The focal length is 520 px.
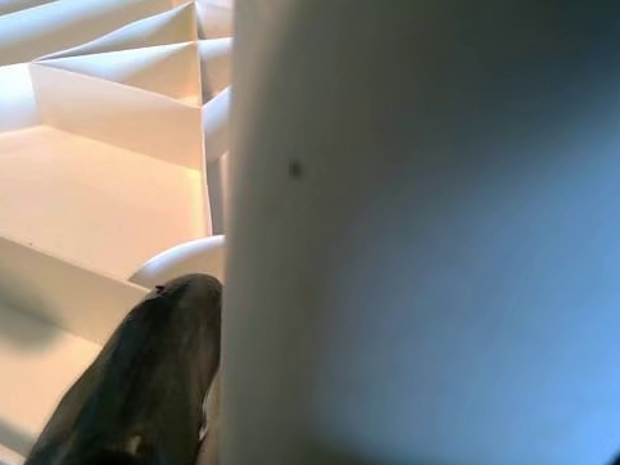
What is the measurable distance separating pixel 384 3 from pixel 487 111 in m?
0.012

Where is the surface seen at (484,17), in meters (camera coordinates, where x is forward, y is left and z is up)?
(0.041, -0.014, 0.017)

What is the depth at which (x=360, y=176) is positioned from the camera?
1.85 inches

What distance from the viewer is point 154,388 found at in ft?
0.198

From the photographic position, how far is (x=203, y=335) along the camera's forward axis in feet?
0.237

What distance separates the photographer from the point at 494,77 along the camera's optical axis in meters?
0.042

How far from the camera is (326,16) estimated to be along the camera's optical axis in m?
0.043

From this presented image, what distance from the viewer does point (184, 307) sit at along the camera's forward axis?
0.072m

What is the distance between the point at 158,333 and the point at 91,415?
0.044 ft

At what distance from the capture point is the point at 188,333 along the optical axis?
0.069 m

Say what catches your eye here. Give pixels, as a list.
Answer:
- leg (456, 234)

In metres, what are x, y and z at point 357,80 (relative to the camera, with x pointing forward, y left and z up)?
(0.044, -0.004, 0.013)

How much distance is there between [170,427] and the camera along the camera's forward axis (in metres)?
0.060
